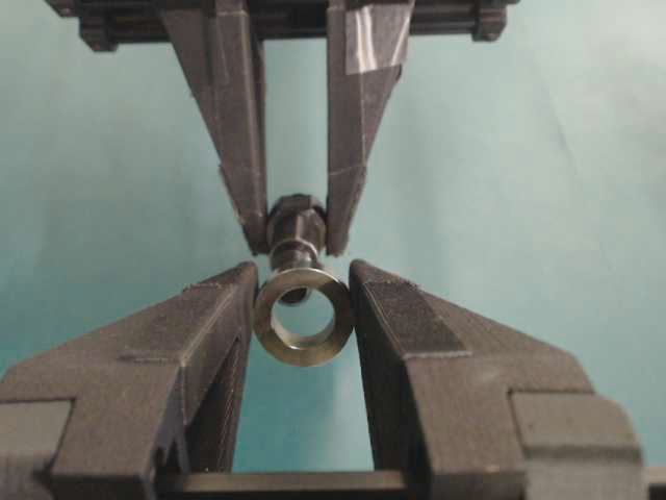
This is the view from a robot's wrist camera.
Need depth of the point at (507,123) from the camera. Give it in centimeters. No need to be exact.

30

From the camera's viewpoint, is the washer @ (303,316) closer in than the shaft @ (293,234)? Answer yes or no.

No

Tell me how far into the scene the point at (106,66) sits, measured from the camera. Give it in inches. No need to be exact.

12

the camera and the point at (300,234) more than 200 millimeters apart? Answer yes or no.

No

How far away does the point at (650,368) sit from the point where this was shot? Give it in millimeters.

231

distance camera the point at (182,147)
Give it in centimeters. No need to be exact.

27

